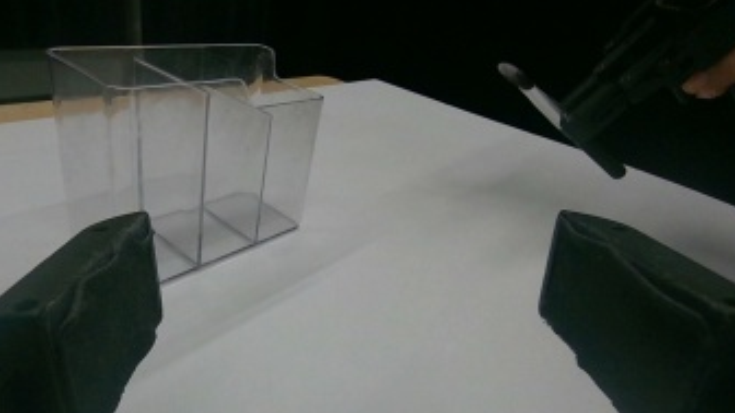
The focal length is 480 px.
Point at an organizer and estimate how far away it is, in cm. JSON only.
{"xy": [187, 130], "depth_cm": 21.0}
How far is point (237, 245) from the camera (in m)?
0.28
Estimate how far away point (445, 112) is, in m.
0.64
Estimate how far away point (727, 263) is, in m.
0.38
